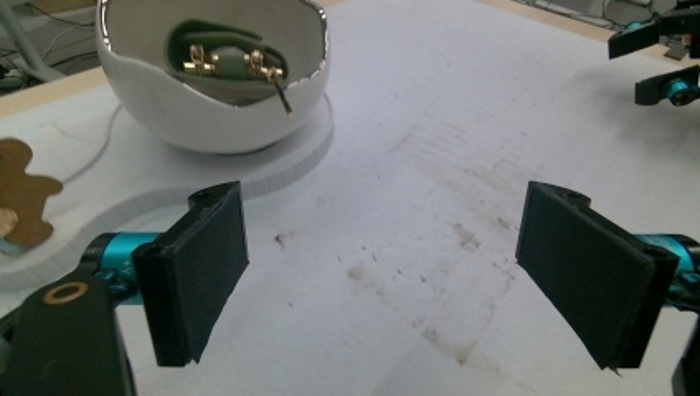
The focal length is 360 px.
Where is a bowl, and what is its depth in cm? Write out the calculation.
Location: (165, 108)
Edge pixels: (106, 76), (327, 76)
Apparent size = 327 - 106 = 221 px
Physical size ~ 12.3 cm
Depth = focal length * physical size / apparent size = 360 * 12.3 / 221 = 20.0 cm
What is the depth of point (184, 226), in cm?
7.8
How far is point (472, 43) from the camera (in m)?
0.434
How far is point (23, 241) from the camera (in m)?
0.180
